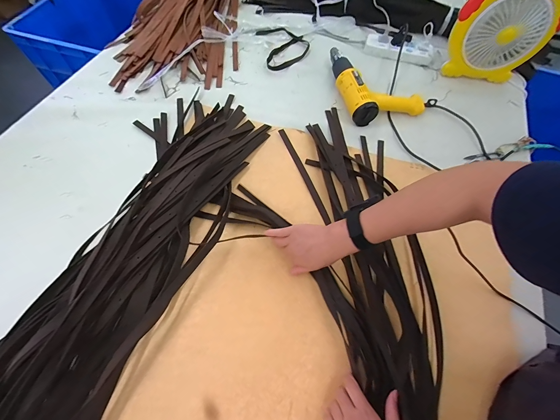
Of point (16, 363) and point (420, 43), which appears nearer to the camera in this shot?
point (16, 363)

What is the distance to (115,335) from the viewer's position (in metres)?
0.432

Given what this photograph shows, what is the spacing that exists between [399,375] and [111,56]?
107.5 centimetres

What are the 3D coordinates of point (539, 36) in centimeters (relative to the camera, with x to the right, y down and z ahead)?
(67.6, -45.1, 69.2)

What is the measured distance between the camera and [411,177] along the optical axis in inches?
24.44

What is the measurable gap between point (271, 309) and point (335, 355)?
5.29 inches

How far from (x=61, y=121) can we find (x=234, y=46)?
0.523 meters

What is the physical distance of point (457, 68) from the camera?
767 mm

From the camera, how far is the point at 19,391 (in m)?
0.374

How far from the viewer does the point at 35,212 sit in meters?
0.553

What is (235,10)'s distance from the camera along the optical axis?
0.909m

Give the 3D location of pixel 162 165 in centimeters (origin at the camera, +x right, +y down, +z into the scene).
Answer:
(-26.4, -10.0, 59.6)

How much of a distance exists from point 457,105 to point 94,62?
3.484 ft

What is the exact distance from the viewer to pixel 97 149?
24.97 inches

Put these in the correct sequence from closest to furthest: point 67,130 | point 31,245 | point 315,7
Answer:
point 31,245
point 67,130
point 315,7

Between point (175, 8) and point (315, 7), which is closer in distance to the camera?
point (175, 8)

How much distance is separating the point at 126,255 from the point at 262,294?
10.18 inches

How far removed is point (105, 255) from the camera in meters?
0.476

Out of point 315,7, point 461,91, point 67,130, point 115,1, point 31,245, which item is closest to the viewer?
point 31,245

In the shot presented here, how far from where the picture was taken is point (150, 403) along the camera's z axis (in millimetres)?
417

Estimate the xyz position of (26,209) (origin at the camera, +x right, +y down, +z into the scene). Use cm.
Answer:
(-52.8, -0.1, 55.5)

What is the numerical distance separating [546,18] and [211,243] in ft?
3.202

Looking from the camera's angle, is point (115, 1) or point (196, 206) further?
point (115, 1)
